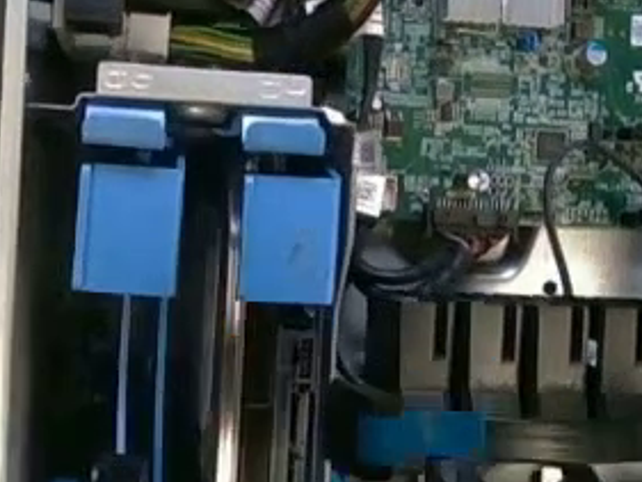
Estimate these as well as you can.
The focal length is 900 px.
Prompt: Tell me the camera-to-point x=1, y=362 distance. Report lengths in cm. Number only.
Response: 16.4

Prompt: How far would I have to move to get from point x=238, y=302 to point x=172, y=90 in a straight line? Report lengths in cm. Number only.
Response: 4.7

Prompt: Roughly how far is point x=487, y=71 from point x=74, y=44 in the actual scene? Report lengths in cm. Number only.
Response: 18.4

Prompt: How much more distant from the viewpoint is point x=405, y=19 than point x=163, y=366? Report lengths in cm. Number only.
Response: 10.8

